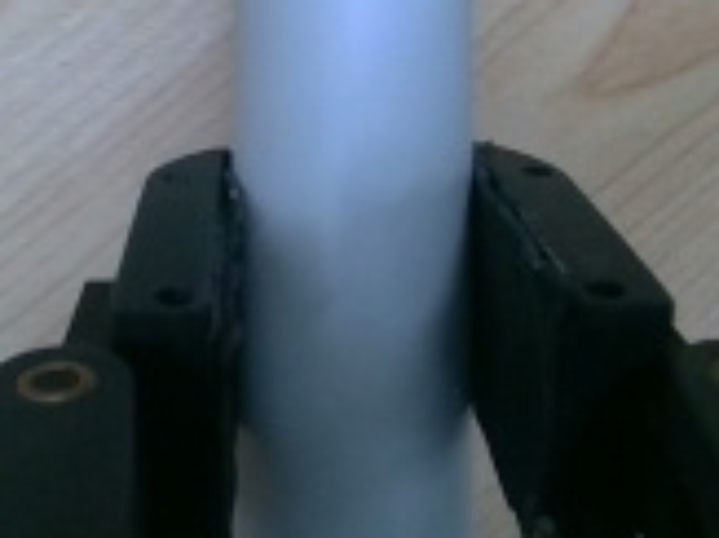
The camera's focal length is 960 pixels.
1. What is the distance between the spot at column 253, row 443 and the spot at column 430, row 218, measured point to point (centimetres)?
Straight line: 2.7 centimetres.
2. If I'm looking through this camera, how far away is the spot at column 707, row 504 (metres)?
Looks like 0.069 metres.
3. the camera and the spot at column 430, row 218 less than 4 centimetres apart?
No
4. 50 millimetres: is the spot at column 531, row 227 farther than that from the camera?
Yes
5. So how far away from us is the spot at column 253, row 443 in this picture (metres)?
It's about 0.094 metres away.
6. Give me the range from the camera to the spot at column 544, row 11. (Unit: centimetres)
Close to 13.4 centimetres.
